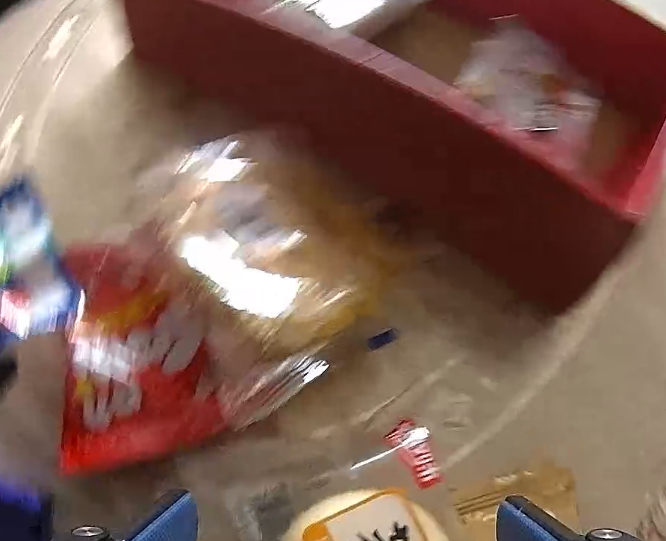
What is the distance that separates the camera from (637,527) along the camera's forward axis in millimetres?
176

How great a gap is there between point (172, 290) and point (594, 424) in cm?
16.8

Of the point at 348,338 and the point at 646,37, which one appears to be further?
the point at 646,37

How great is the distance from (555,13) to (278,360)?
0.271 metres

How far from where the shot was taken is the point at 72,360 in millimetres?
175

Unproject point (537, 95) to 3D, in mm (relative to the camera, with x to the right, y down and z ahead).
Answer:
(96, -88, 250)

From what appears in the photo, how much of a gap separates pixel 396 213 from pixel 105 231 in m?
0.127

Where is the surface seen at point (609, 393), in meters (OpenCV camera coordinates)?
(0.114, 0.047, 0.206)

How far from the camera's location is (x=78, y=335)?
182 millimetres

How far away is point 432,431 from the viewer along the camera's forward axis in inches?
7.60

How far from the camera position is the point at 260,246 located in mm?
177

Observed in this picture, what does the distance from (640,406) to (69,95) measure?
0.323 meters

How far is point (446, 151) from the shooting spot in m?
0.200

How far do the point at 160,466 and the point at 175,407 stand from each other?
0.024 meters

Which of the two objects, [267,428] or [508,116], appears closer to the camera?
[267,428]

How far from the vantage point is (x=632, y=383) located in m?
0.209

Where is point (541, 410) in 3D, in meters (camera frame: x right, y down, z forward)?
(0.081, 0.052, 0.200)

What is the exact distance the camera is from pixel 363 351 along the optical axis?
0.681 ft

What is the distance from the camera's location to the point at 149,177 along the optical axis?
18.8cm

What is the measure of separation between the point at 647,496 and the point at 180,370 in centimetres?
18.6

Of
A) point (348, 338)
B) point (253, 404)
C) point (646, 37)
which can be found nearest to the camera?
point (253, 404)

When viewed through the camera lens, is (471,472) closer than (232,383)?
No

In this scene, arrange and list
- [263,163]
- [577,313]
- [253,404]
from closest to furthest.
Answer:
[253,404] → [263,163] → [577,313]
